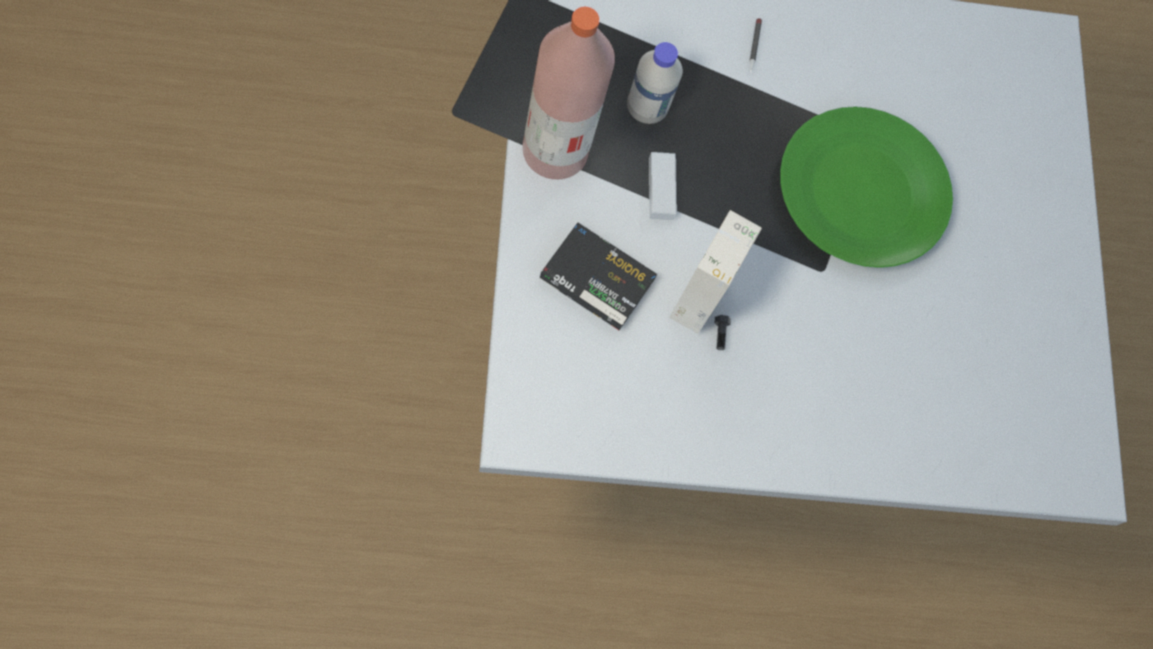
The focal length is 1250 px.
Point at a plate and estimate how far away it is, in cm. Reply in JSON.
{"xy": [866, 187], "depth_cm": 170.1}
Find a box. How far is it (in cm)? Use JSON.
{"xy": [598, 276], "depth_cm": 158.7}
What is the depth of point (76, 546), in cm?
228.1
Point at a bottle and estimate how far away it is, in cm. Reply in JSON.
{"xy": [567, 96], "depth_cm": 145.1}
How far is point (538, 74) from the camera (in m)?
1.465
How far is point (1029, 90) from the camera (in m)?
1.793
